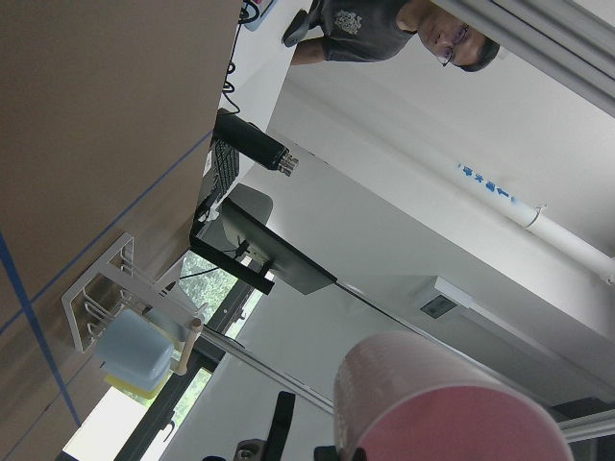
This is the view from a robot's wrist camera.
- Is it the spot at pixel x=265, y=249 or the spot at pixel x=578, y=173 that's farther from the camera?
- Farther: the spot at pixel x=578, y=173
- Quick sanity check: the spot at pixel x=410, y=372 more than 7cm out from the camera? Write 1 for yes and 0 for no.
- 1
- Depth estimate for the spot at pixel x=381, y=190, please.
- 242.5cm.
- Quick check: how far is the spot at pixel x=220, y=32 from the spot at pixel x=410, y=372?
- Straight line: 53.6cm.
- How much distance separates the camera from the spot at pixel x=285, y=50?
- Around 128.8cm.
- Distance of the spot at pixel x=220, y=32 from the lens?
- Approximately 57.3cm.
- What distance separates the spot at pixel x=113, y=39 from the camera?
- It's roughly 38.7cm from the lens.
